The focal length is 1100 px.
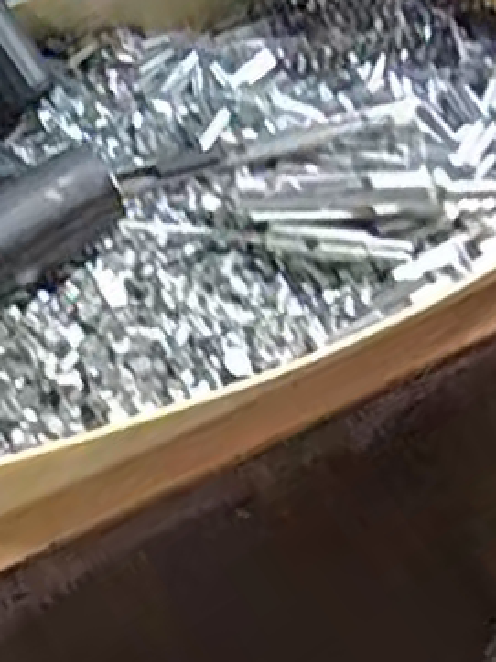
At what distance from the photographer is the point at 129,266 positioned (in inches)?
15.58

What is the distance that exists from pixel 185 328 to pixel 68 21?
0.638 feet

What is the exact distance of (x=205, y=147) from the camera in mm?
443

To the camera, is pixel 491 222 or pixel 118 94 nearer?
pixel 491 222

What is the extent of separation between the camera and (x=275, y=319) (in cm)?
39.0

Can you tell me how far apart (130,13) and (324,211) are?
173 millimetres

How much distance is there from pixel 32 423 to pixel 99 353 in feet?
0.108

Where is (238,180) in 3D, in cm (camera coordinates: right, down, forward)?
(-0.4, -5.8, 42.5)

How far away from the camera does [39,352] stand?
364mm

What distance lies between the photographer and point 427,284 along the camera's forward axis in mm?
402

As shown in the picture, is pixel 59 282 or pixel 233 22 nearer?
pixel 59 282

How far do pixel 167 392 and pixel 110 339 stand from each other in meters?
0.026

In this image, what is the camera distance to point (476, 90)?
46.6 centimetres

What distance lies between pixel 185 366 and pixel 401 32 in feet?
0.677

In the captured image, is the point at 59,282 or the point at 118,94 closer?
the point at 59,282

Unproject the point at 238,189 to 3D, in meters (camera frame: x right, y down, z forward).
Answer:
(-0.004, -0.054, 0.422)

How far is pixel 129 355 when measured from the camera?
14.58 inches

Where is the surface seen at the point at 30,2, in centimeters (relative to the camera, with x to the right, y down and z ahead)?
(-9.8, -14.8, 48.9)

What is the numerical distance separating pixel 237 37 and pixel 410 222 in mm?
156

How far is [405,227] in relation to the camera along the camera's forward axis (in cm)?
40.8

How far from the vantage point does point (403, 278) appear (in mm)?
404
